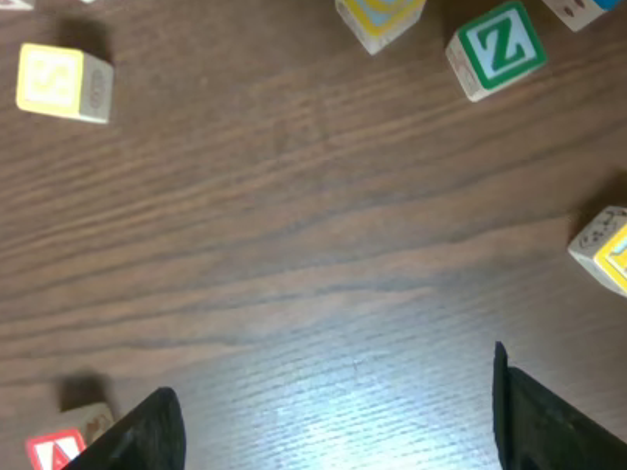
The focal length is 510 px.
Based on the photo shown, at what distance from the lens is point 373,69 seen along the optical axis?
24.8cm

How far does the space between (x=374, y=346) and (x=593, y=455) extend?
20.2 cm

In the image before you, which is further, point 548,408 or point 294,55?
point 294,55

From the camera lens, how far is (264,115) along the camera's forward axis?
25.5 centimetres

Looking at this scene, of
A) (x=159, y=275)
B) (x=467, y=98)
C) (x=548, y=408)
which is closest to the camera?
(x=548, y=408)

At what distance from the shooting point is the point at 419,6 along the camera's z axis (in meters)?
0.217

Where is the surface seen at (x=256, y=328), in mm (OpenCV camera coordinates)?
(-30, 49, 266)

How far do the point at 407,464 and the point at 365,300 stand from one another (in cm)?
9.3

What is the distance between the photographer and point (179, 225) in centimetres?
26.4

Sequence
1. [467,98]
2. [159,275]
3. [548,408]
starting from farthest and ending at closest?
[159,275] > [467,98] > [548,408]

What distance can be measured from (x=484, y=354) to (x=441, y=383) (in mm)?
27

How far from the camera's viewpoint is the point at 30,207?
0.889 ft

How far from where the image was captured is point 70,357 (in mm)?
278

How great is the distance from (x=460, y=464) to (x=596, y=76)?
20.9cm

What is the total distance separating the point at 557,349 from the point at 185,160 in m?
0.214

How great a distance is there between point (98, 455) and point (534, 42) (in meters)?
0.218

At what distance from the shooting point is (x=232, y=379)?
0.888ft

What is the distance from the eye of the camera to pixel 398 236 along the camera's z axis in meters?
0.255

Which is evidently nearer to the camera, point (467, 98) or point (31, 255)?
point (467, 98)

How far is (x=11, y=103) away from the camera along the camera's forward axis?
0.873ft

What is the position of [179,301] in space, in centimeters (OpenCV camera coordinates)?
(-7.1, 3.6, 26.9)

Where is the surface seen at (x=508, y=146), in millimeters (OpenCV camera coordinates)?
(96, -43, 246)
